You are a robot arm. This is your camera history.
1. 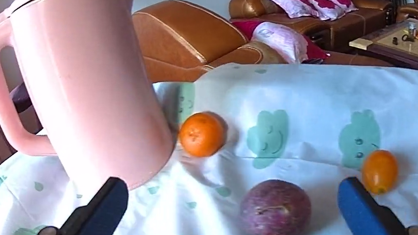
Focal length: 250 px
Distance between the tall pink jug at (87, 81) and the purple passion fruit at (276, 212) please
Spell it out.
eighteen centimetres
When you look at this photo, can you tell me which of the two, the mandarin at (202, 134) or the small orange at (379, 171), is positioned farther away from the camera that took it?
the mandarin
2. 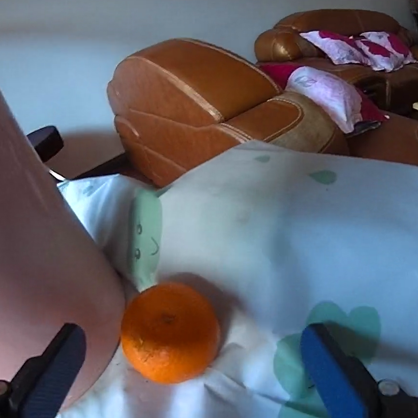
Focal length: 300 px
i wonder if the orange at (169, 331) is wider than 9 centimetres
no
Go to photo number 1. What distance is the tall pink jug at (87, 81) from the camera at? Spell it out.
nineteen centimetres
